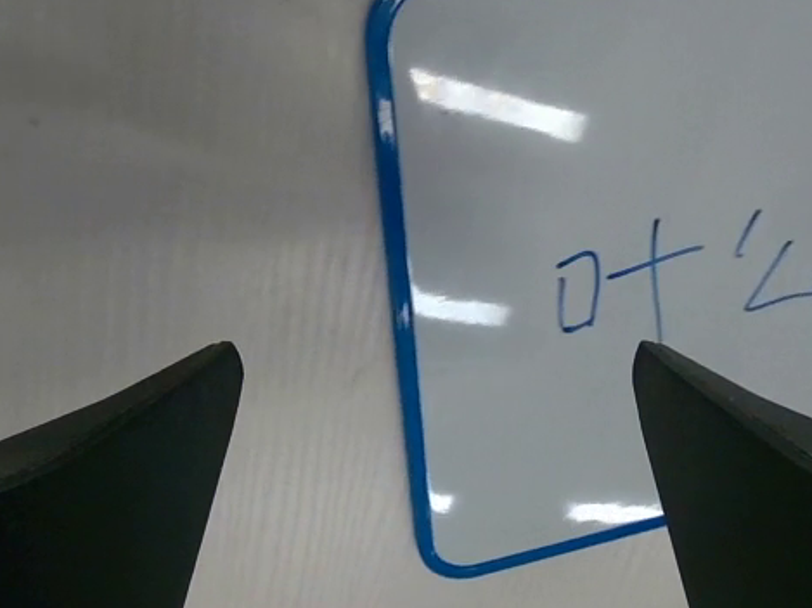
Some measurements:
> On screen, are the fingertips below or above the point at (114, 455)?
Above.
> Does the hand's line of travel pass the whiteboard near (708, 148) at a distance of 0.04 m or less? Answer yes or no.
No.
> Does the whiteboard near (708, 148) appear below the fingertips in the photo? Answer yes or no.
No.
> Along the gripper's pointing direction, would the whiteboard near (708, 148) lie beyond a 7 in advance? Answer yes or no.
No.
